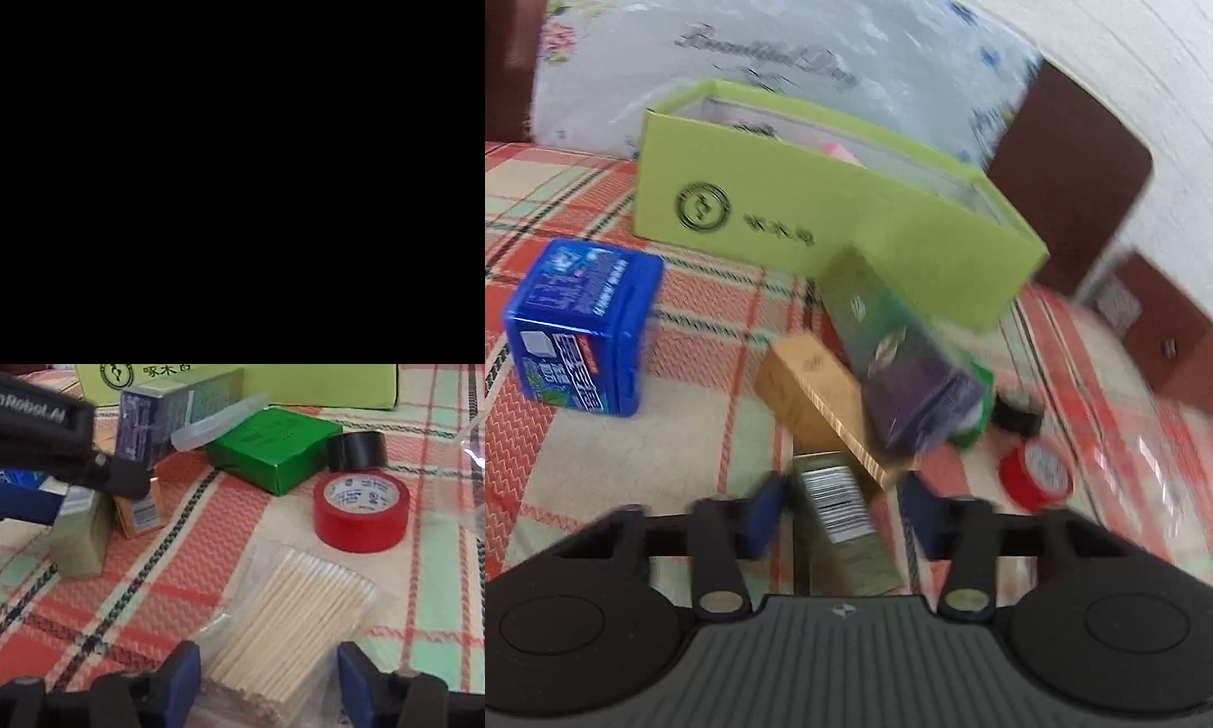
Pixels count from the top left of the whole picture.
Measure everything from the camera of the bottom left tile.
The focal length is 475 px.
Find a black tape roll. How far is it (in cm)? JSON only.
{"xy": [361, 448], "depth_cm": 23.9}
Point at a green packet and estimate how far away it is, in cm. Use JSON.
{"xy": [273, 448], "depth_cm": 26.3}
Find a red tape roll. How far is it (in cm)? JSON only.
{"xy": [361, 512], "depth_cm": 21.2}
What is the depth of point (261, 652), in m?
0.131
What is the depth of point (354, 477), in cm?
23.7
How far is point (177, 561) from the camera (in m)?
0.223
